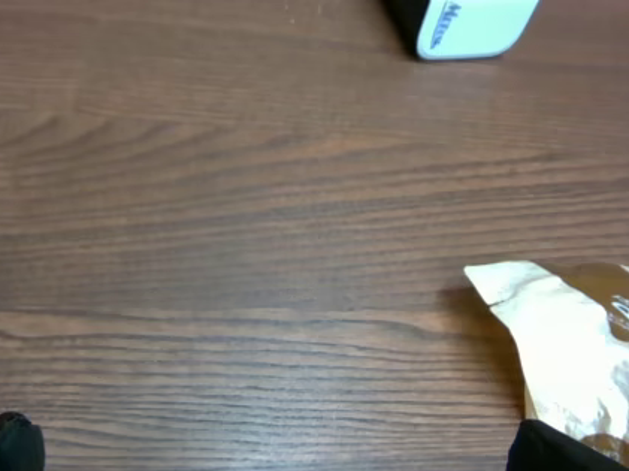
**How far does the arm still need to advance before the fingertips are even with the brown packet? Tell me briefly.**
9.8 cm more.

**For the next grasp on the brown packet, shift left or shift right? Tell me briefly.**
Right.

